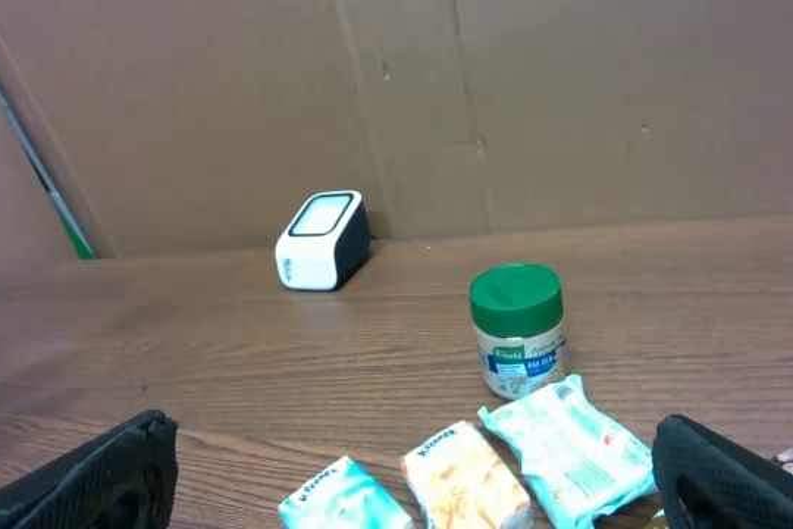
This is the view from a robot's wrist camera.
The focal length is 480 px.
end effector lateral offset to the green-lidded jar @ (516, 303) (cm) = right: 6
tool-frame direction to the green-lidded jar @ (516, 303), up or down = down
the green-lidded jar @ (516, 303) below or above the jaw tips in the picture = above
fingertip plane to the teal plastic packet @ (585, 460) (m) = 0.12
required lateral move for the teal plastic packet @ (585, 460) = right
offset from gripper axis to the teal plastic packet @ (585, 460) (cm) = right: 9; down: 14
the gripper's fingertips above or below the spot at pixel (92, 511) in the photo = above
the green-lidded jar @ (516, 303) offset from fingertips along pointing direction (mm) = 209
